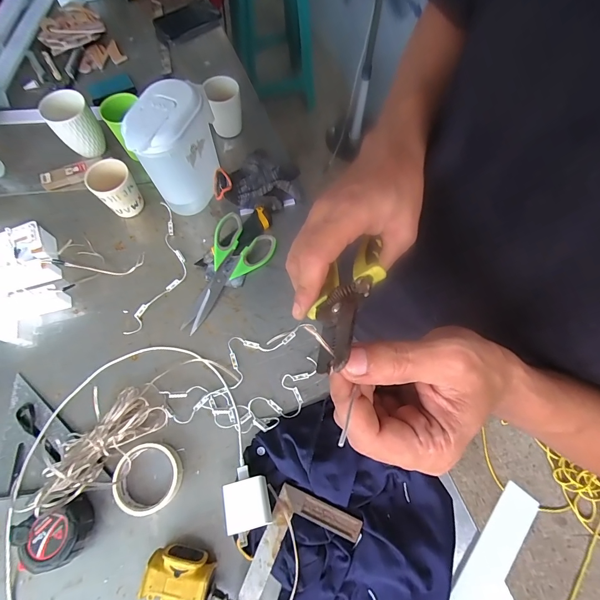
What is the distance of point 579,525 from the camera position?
113.3 cm

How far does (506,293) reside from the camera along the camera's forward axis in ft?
0.739

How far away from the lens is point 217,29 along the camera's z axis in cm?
89.6

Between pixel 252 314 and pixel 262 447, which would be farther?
pixel 252 314

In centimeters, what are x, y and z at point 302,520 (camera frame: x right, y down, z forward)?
(0.3, 29.0, 44.1)

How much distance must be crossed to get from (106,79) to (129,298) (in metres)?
0.619

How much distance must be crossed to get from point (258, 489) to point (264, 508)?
0.074ft

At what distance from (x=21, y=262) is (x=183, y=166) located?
0.337 meters

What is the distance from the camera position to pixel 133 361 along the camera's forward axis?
55.4 centimetres

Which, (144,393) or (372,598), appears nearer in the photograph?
(372,598)

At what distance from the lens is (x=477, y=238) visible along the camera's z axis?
23.0 cm

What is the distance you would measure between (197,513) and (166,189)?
515 mm

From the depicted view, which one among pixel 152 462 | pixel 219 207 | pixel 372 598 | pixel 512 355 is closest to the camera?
pixel 512 355

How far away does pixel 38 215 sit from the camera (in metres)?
0.662

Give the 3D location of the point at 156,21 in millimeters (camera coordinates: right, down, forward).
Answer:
(-388, -754, 905)

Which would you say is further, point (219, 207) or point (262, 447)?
point (219, 207)

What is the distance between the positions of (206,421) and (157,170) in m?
0.404

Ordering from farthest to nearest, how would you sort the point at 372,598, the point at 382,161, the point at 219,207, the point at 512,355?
1. the point at 219,207
2. the point at 372,598
3. the point at 382,161
4. the point at 512,355

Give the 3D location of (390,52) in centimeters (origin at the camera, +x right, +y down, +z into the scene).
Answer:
(35.0, -96.1, 129.9)

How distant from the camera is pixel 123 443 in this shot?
1.598ft

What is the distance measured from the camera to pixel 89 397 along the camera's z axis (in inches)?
21.10

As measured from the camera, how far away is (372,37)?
120.8 cm

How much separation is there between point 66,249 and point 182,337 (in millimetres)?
296
